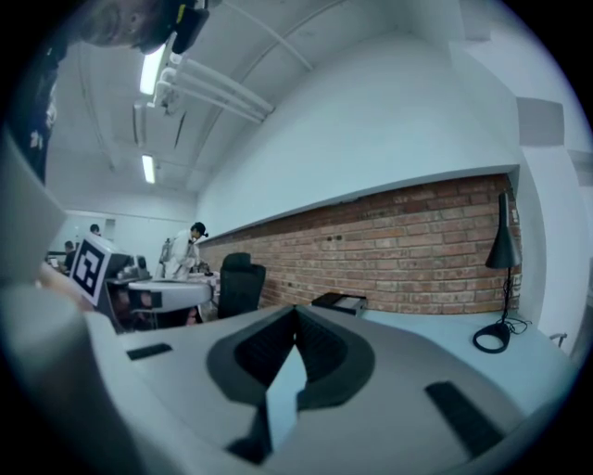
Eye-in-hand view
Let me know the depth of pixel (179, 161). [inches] 94.9in
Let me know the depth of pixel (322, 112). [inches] 33.3in
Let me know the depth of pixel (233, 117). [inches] 63.9in
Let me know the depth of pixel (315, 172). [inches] 33.9in
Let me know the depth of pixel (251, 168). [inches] 57.5in
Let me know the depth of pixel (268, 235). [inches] 53.3in
